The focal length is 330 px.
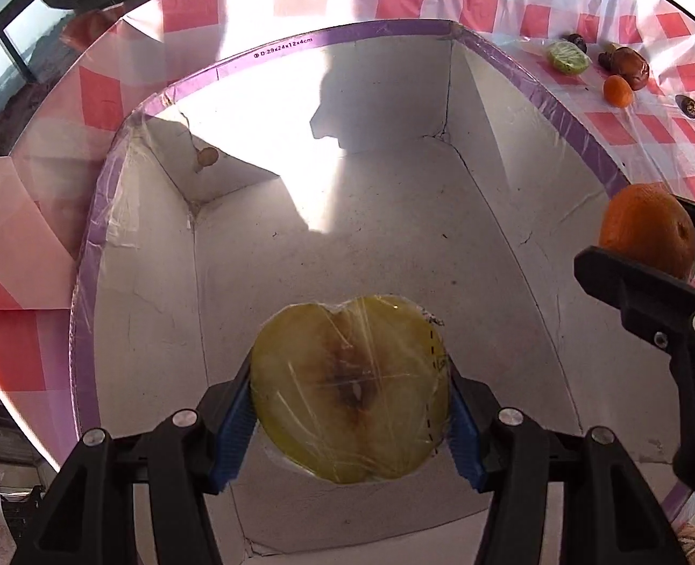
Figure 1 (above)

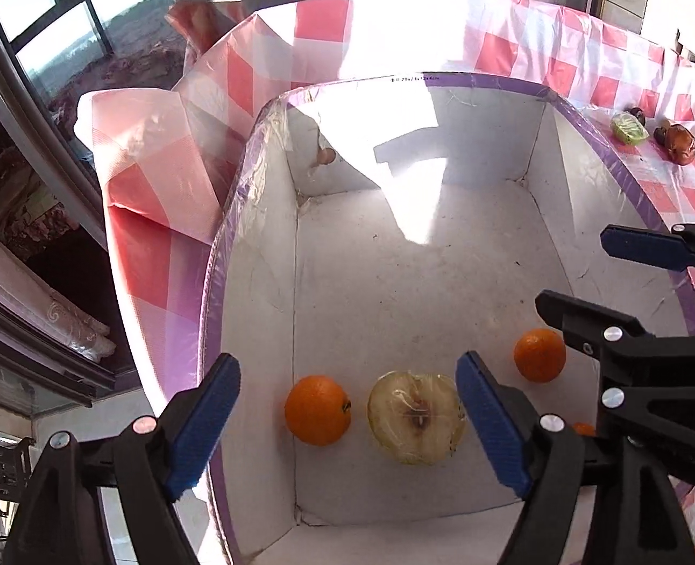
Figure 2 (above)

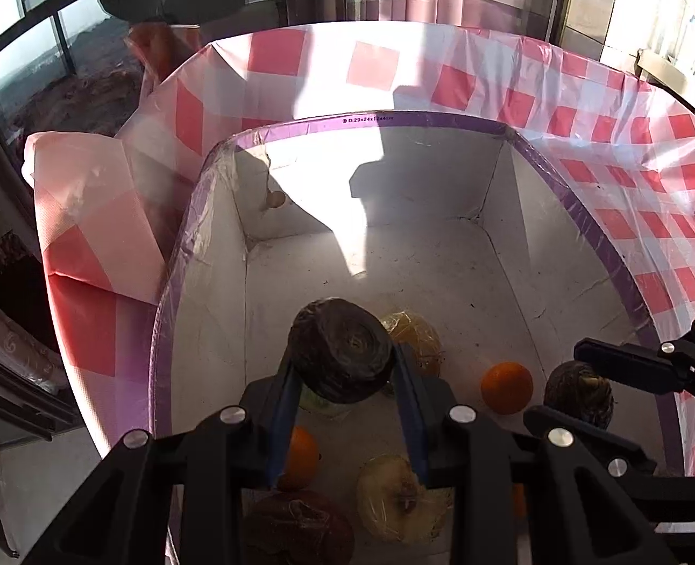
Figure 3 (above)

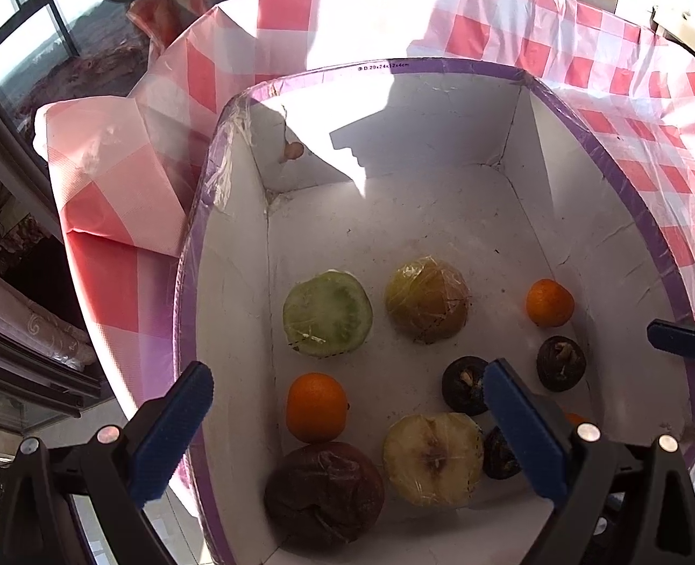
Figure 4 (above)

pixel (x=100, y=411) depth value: 88.5 cm
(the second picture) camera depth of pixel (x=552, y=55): 30.4 cm
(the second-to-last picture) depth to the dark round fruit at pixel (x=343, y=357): 10.2 cm
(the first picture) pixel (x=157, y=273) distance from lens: 19.3 cm
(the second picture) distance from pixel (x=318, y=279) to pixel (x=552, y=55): 42.9 cm
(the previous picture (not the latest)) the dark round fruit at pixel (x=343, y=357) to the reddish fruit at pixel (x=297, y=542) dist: 11.5 cm
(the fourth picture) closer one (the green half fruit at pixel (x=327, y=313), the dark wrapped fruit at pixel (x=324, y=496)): the dark wrapped fruit
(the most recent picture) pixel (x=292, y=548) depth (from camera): 14.6 cm
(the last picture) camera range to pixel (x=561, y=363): 19.4 cm
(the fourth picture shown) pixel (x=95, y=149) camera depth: 10.4 cm
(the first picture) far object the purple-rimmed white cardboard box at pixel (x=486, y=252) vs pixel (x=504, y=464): the purple-rimmed white cardboard box at pixel (x=486, y=252)
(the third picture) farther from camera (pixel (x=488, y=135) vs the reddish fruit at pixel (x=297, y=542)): pixel (x=488, y=135)
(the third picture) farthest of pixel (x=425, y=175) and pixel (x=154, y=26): pixel (x=154, y=26)
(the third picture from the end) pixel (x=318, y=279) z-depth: 27.7 cm
